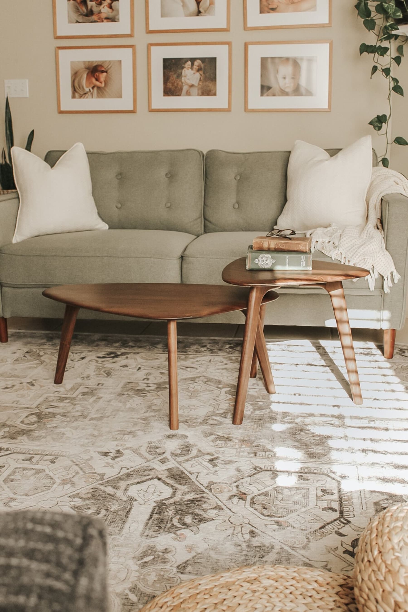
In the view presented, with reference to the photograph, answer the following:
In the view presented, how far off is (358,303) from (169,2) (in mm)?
2152

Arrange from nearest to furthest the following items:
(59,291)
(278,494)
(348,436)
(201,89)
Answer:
(278,494)
(348,436)
(59,291)
(201,89)

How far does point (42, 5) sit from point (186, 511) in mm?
3290

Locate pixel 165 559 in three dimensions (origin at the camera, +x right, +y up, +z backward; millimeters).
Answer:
(-83, -551, -1272)

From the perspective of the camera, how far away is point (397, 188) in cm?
270

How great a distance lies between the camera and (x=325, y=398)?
2129 mm

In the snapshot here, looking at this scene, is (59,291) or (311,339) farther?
(311,339)

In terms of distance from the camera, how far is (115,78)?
3.58 metres

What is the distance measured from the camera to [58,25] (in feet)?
11.6

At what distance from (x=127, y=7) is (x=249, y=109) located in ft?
3.08

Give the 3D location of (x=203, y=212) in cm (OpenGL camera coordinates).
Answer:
(0, 52, -325)

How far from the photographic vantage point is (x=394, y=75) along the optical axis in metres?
3.41

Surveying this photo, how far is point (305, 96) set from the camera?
135 inches

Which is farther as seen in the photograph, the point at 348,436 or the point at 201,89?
the point at 201,89

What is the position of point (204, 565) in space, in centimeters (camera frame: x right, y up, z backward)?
(0, -55, -125)

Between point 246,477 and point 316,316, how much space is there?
117 cm

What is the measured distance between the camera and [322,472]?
1625 millimetres

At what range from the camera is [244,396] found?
6.27ft

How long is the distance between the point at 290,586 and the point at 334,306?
124 centimetres

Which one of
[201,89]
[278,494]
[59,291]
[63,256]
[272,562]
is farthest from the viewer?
[201,89]

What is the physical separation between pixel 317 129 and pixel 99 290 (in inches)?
75.3

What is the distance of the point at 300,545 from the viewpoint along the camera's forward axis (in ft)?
4.30

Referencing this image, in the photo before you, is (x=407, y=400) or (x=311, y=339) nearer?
(x=407, y=400)
